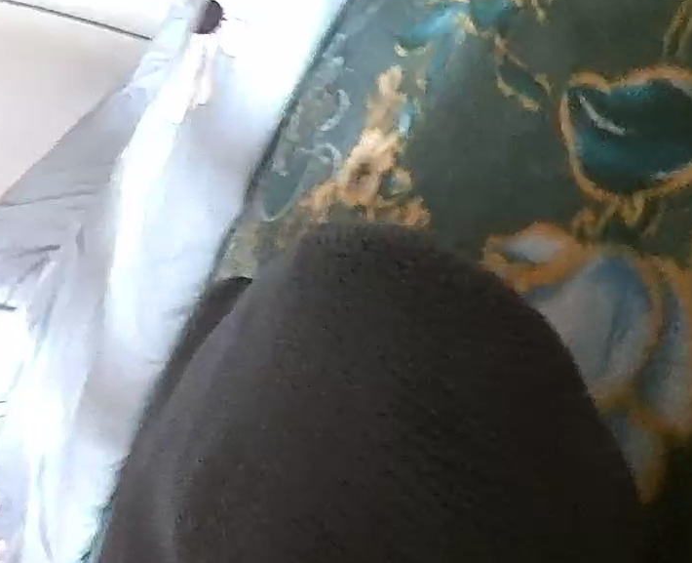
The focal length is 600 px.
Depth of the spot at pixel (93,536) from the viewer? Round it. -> 55 cm
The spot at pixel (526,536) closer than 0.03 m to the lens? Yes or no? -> no
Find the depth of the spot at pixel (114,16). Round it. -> 132 cm
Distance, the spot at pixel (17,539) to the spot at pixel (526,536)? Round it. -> 91 cm
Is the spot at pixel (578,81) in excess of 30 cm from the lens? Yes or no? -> no
